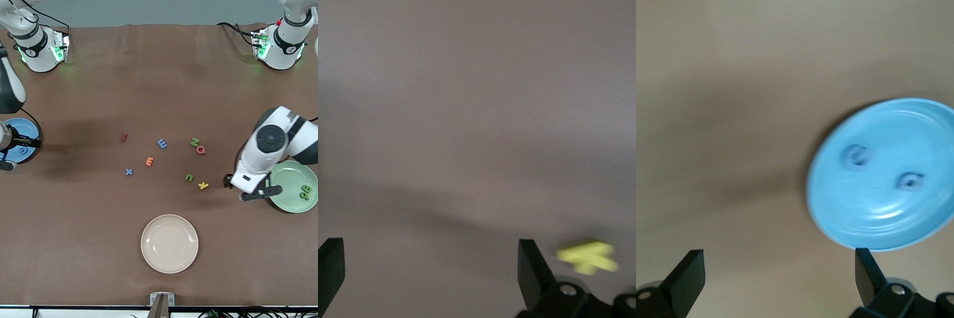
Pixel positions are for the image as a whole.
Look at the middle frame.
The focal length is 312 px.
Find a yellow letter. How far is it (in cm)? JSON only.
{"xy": [587, 256], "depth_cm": 22.3}
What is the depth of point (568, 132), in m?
0.22
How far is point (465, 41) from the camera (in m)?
0.22
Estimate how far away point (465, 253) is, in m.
0.24
